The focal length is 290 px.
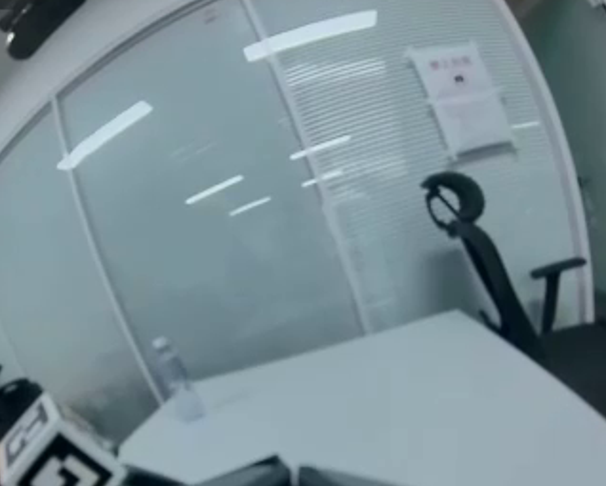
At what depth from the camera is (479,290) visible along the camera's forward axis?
1089 millimetres

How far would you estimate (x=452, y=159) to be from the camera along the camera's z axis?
43.94 inches

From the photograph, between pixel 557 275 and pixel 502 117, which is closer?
pixel 557 275

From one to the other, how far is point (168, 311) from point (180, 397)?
0.682 meters

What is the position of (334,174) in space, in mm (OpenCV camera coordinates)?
(121, -270, 1156)

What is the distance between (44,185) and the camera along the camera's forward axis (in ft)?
4.272

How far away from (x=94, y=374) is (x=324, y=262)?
1405mm

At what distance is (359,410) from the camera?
45.8 cm

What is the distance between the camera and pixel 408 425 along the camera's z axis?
1.220 feet

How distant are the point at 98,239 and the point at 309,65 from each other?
48.29 inches

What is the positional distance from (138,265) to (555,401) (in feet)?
4.865

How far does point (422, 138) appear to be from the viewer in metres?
1.129

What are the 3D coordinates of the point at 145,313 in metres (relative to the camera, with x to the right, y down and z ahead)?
(-0.751, 0.301, 1.227)

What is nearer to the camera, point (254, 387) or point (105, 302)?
point (254, 387)

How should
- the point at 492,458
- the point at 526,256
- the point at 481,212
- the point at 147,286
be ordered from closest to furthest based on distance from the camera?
1. the point at 492,458
2. the point at 481,212
3. the point at 526,256
4. the point at 147,286

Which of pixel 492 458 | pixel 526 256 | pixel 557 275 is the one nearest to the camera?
pixel 492 458

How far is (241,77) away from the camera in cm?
120.1

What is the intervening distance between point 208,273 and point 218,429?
0.756 m

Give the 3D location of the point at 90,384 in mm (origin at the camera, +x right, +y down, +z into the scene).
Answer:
(-1236, 728, 1261)

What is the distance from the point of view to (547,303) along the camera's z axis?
37.30 inches

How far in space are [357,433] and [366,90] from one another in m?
1.208

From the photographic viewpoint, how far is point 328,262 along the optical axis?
1149 mm
